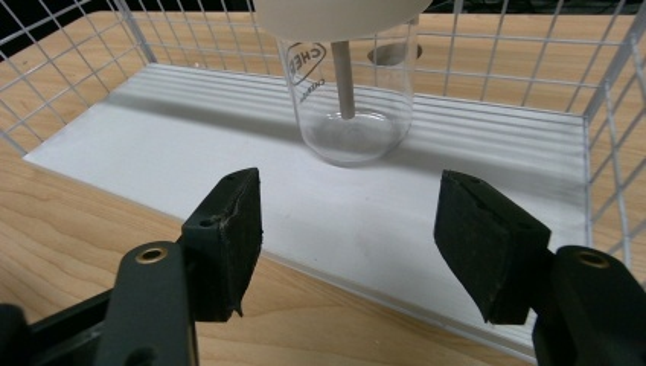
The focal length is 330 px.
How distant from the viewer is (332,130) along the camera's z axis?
179 millimetres

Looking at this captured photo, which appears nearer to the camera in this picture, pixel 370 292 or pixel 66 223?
pixel 370 292

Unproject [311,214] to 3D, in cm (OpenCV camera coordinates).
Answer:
(-0.6, 1.8, 18.7)

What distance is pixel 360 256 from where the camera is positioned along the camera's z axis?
165 millimetres

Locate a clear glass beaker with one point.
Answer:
[349, 104]

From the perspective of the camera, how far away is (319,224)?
7.13 inches

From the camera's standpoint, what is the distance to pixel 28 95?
0.387 m

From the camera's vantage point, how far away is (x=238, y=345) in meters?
0.162

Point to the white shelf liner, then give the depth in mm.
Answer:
(229,160), 228 mm

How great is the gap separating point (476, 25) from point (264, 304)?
0.326m

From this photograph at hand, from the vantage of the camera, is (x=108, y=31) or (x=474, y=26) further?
(x=108, y=31)

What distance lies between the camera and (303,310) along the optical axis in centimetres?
16.8

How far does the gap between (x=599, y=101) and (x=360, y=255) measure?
0.555 feet

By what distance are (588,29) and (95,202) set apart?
43.4cm

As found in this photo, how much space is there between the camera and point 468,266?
0.279 ft

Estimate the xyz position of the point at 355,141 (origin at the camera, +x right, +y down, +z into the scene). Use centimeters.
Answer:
(1.8, -2.3, 18.3)

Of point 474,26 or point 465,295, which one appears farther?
point 474,26

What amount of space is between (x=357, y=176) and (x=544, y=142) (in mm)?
112

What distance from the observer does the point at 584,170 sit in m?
0.178
